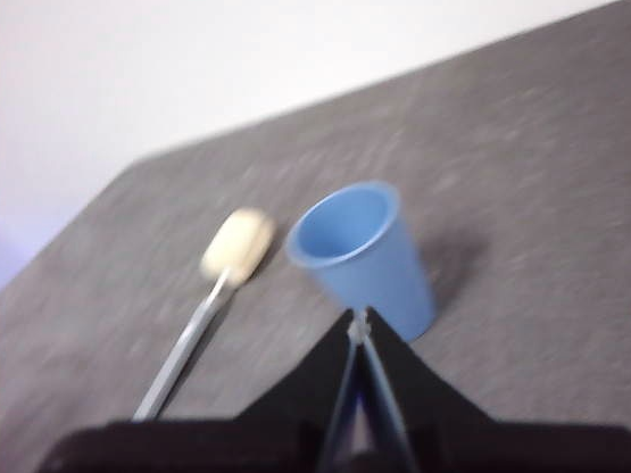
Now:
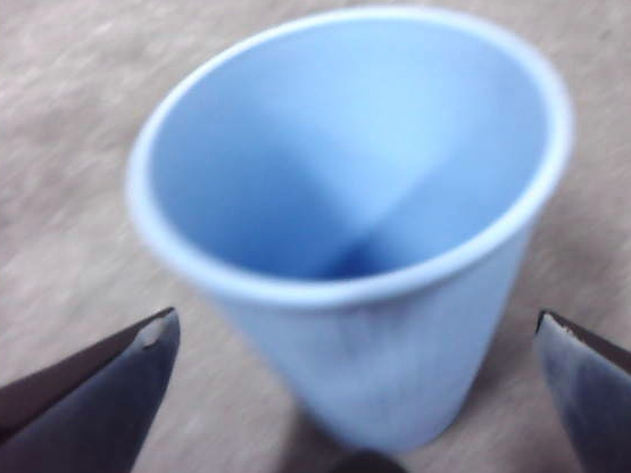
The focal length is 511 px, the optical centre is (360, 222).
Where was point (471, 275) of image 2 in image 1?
[377, 245]
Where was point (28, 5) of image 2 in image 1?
[165, 225]
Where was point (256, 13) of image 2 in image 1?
[296, 188]
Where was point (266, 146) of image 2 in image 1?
[320, 239]
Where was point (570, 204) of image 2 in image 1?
[465, 229]
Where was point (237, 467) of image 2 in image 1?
hidden
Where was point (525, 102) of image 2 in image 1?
[385, 200]
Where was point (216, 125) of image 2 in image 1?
[303, 236]
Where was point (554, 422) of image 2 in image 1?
[464, 313]
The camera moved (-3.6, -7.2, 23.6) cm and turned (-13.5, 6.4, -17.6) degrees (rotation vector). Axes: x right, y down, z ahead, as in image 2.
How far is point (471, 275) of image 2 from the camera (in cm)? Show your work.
Match in image 1: (377, 245)
Lens distortion: small
Without the rotation = (377, 245) rotated by (13.5, -6.4, 17.6) degrees = (331, 120)
Parallax in y = 120 - 275 = -155 px
Pixels from centre = 120 - 222 = -102 px
Depth = (focal length × move down - pixels from centre × move ahead) / parallax = (511 × (-7.2) - (-102) × 23.6) / (-155) = (-3679.2 - (-2407.2)) / (-155) = -1272 / (-155) = 8.2 cm
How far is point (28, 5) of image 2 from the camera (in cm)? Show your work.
Match in image 1: (165, 225)
Lens distortion: small
Without the rotation = (165, 225) rotated by (13.5, -6.4, 17.6) degrees = (116, 26)
Parallax in x = 116 - 28 = 88 px
Pixels from centre = 116 - 360 = -244 px
Depth = (focal length × move right - pixels from centre × move ahead) / parallax = (511 × (-3.6) - (-244) × 23.6) / 88 = (-1839.6 - (-5758.4)) / 88 = 3918.8 / 88 = 44.5 cm
